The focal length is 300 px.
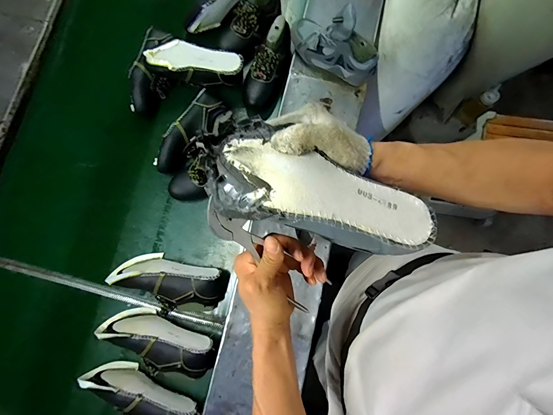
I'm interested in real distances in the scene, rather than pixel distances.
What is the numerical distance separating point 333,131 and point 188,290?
0.61 metres

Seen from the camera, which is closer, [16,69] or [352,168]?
[352,168]

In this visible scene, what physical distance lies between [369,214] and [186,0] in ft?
3.66

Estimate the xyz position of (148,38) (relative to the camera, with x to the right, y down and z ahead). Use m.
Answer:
(-0.373, -0.493, 0.864)

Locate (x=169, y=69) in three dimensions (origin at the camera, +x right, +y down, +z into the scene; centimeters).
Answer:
(-28.6, -37.0, 79.5)

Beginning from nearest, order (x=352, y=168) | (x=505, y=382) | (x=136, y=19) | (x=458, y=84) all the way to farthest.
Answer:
(x=505, y=382)
(x=352, y=168)
(x=136, y=19)
(x=458, y=84)

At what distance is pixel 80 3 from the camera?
0.94 m

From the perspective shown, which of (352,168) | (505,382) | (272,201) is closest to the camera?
(505,382)

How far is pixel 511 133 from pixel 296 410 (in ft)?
3.52

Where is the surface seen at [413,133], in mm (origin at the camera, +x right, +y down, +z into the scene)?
(663, -358, 1440)

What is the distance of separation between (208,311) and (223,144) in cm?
63.1

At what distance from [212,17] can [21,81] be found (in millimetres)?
599

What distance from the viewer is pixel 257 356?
344mm

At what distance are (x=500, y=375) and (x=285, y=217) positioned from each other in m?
0.20

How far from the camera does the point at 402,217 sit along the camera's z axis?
1.073 ft

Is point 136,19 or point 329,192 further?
point 136,19

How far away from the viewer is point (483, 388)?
20.5 centimetres

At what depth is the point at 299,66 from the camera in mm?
886

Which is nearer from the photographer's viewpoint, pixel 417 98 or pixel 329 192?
pixel 329 192

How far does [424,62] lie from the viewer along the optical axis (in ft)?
3.08

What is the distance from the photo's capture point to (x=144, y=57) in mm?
811

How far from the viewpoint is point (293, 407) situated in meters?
0.34

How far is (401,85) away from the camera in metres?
0.98
